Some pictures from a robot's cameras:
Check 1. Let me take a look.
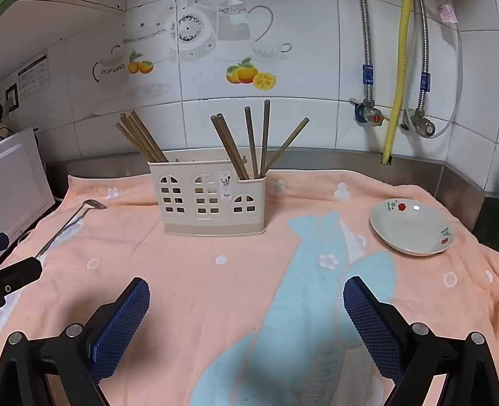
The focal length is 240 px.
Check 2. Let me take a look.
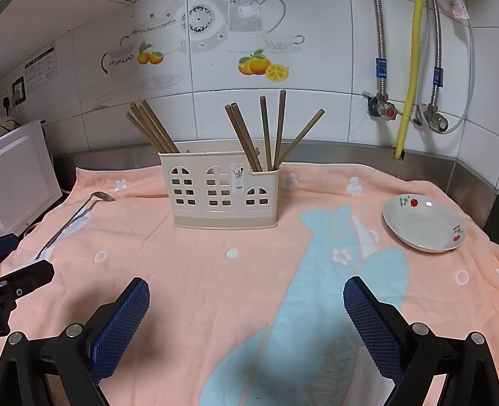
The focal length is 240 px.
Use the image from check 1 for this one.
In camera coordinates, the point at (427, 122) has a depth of 36.9 centimeters.
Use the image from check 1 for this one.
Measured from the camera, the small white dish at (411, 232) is 40.5 centimeters away.
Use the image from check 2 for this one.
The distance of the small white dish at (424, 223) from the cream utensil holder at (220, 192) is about 40.7 centimeters.
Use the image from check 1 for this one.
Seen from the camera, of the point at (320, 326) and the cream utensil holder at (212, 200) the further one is the cream utensil holder at (212, 200).
